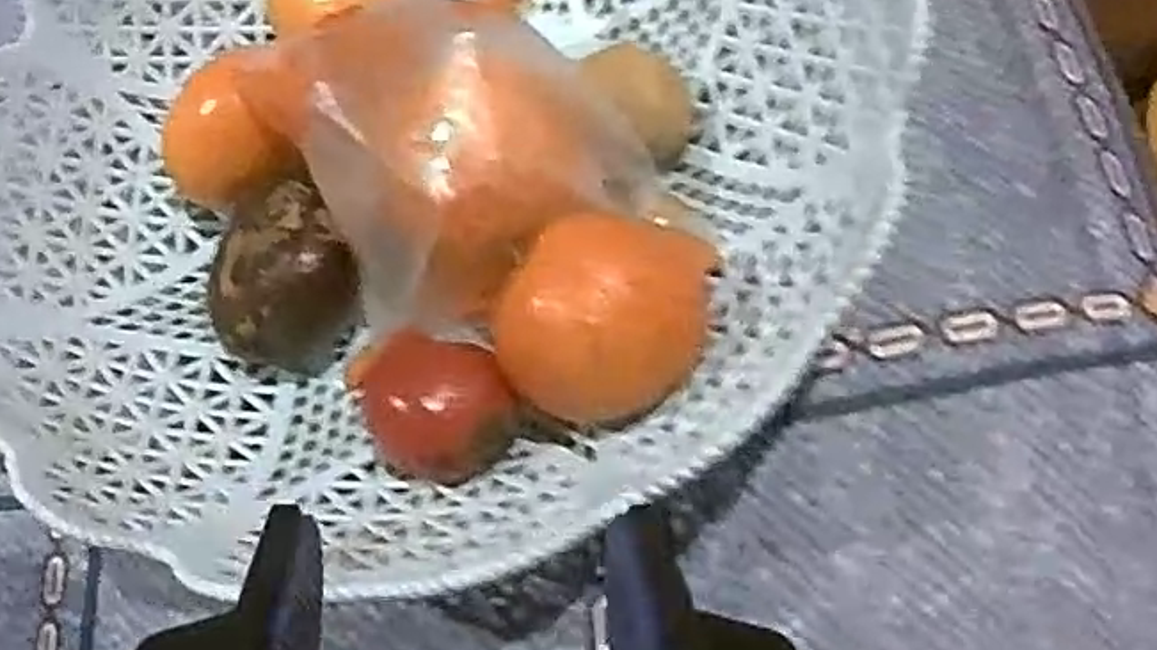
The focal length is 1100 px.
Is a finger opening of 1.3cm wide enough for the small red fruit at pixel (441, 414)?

no

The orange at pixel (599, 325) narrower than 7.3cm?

yes

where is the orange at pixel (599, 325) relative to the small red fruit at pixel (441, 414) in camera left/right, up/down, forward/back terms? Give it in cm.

2.7cm right, 1.7cm up and 1.5cm back

